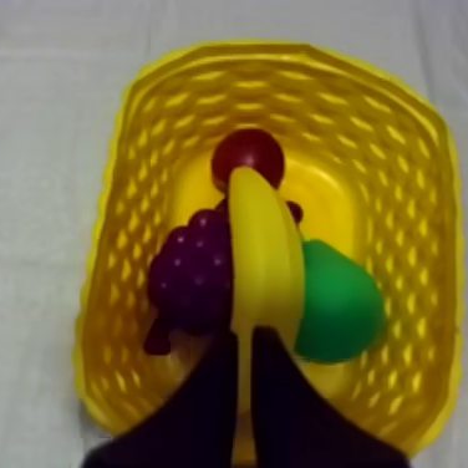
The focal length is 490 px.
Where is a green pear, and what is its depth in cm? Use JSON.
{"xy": [336, 305], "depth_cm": 26.5}
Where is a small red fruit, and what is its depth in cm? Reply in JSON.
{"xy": [249, 153], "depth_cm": 30.0}
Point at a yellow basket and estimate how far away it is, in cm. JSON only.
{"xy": [418, 187], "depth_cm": 28.2}
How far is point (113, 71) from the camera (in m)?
0.348
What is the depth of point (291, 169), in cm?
34.2
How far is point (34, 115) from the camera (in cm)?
33.0
